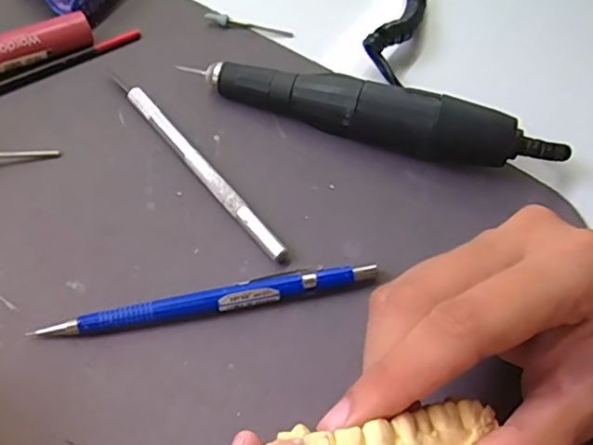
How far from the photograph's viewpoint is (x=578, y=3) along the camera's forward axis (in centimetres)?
38.3

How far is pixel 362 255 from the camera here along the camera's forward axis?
252mm

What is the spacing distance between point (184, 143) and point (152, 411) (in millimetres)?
120

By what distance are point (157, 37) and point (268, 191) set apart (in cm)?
11.3

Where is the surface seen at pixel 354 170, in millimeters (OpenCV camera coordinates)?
(28, -25, 275)

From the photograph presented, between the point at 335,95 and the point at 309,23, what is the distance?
307mm

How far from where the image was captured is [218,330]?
22.9cm

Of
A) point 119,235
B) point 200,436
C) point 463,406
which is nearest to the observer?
point 463,406

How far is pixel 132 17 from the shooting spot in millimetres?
315

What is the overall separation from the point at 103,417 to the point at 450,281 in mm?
137

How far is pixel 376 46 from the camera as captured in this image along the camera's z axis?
0.294 meters

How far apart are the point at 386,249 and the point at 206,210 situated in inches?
3.25

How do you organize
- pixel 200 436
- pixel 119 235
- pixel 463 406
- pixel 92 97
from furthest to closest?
pixel 92 97 > pixel 119 235 > pixel 200 436 > pixel 463 406

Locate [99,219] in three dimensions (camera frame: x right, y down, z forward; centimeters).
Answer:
(-8.8, -0.1, 25.3)

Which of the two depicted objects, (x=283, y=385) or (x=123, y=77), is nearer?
(x=283, y=385)

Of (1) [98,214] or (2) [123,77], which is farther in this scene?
(2) [123,77]

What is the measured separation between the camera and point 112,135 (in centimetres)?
27.5

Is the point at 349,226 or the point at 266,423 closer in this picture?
the point at 266,423

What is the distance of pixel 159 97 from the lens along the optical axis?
28.3cm

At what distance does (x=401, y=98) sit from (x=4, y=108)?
0.632 ft

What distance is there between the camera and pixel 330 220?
0.259 meters

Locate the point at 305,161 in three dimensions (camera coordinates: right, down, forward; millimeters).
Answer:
(4, -30, 275)

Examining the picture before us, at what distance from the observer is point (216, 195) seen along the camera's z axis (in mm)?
256
